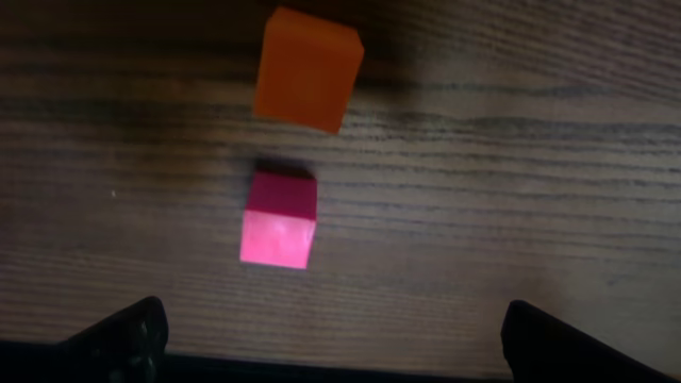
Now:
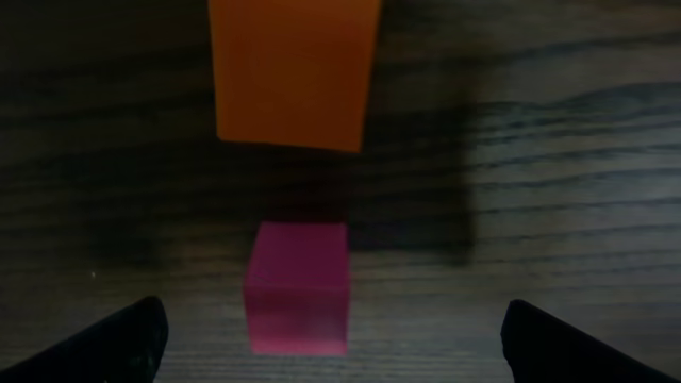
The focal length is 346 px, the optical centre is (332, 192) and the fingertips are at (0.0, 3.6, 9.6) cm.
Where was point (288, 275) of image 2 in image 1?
[275, 209]
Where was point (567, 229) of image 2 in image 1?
[466, 206]
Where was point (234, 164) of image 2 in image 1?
[244, 126]
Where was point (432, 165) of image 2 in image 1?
[382, 148]
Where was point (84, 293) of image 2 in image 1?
[105, 207]
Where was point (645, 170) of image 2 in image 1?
[517, 173]
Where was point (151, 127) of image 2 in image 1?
[188, 90]
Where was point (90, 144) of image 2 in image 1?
[138, 95]
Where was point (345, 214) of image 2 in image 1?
[316, 173]
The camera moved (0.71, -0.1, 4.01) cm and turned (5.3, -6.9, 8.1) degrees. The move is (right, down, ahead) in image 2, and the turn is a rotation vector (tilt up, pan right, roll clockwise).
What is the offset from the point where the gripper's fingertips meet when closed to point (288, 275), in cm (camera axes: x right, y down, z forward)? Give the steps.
Match in image 1: (275, 209)
Lens distortion: small
Corrected for the turn = (275, 209) rotated by (-5.3, 6.9, -8.1) degrees = (322, 246)
Shift in x = 322 − 288 = 34 px
Pixels from centre = 322 − 332 = -10 px
Depth = (focal length × move right − pixels from centre × move ahead) / shift = (346 × 0.71 − (-10) × 4.01) / 34 = (245.66 − (-40.1)) / 34 = 285.76 / 34 = 8.4 cm
Right of the camera = (x − centre x) × depth / focal length = (288 − 332) × 8.4 / 346 = -1.1 cm
Down from the camera = (y − centre y) × depth / focal length = (275 − 192) × 8.4 / 346 = 2.0 cm
From the fingertips = (right, down, depth) − fingertips = (-1.1, 2.0, 8.4) − (0.0, 3.6, 9.6) = (-1.1, -1.6, -1.2) cm
Would the fingertips close on that exact spot? no
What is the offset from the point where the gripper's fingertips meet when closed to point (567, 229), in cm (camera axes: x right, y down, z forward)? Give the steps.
Match in image 1: (466, 206)
Lens distortion: small
Corrected for the turn = (466, 206) rotated by (-5.3, 6.9, -8.1) degrees = (520, 217)
Shift in x = 520 − 567 = -47 px
Pixels from centre = 520 − 332 = 188 px
Depth = (focal length × move right − pixels from centre × move ahead) / shift = (346 × 0.71 − 188 × 4.01) / (-47) = (245.66 − 753.88) / (-47) = -508.22 / (-47) = 10.8 cm
Right of the camera = (x − centre x) × depth / focal length = (567 − 332) × 10.8 / 346 = 7.3 cm
Down from the camera = (y − centre y) × depth / focal length = (229 − 192) × 10.8 / 346 = 1.2 cm
From the fingertips = (right, down, depth) − fingertips = (7.3, 1.2, 10.8) − (0.0, 3.6, 9.6) = (7.3, -2.4, 1.2) cm
Would the fingertips close on that exact spot? no
